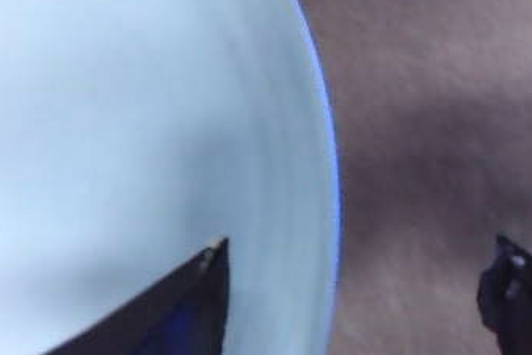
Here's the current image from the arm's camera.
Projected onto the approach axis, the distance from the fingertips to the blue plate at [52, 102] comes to 79 millimeters.
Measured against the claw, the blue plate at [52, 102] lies left.
